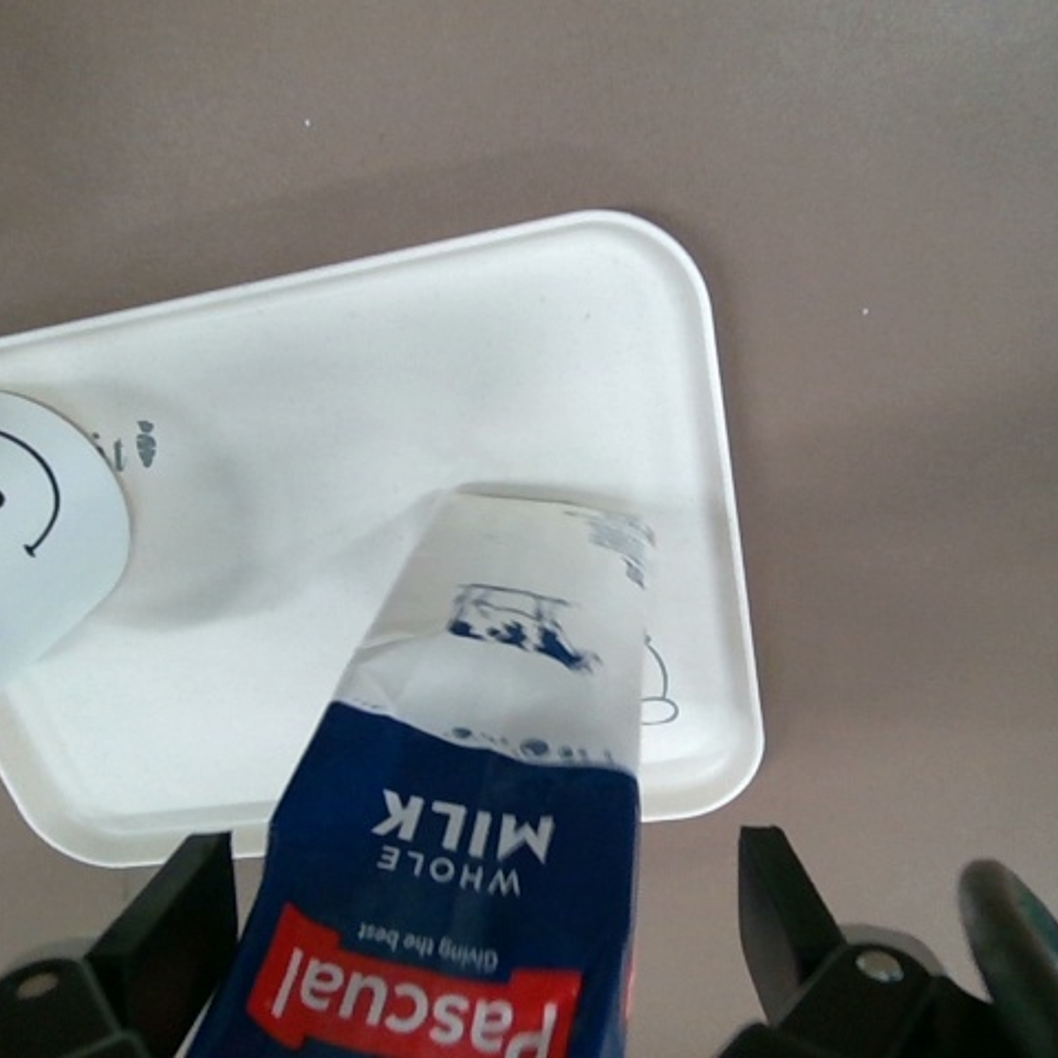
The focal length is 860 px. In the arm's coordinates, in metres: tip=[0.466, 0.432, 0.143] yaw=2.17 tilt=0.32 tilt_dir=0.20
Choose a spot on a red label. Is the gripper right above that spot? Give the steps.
Red label: at (364, 1003)
Spot straight below the gripper: (559, 540)
Gap right in the picture ≈ -0.011 m
Gap up in the picture ≈ 0.007 m, ignoring height (the point only appears below the landing spot because of the viewpoint)
Picture right, in the arm's axes = (cos(yaw), sin(yaw)) = (cos(2.17), sin(2.17)) = (-0.564, 0.826)
Picture up, in the arm's axes = (-sin(yaw), cos(yaw)) = (-0.826, -0.564)
Move = gap right × picture right + gap up × picture up = -0.011 × (-0.564, 0.826) + 0.007 × (-0.826, -0.564) = (0.000, -0.013) m
New position = tip + move = (0.466, 0.432) + (0.000, -0.013) = (0.466, 0.419) m
Length of the move = √(0.000² + (-0.013)²) = 0.013 m
Lined up (within 0.02 m)? 0.013 < 0.02, so yes
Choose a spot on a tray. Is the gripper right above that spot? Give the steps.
Tray: at (285, 419)
Spot straight below the gripper: (559, 540)
Gap right in the picture ≈ -0.091 m
Gap up in the picture ≈ 0.043 m
Picture right, in the arm's axes = (cos(yaw), sin(yaw)) = (cos(2.17), sin(2.17)) = (-0.564, 0.826)
Picture up, in the arm's axes = (-sin(yaw), cos(yaw)) = (-0.826, -0.564)
Move = gap right × picture right + gap up × picture up = -0.091 × (-0.564, 0.826) + 0.043 × (-0.826, -0.564) = (0.016, -0.099) m
New position = tip + move = (0.466, 0.432) + (0.016, -0.099) = (0.482, 0.333) m
Length of the move = √(0.016² + (-0.099)²) = 0.100 m
Lined up (within 0.02 m)? 0.100 ≥ 0.02, so no
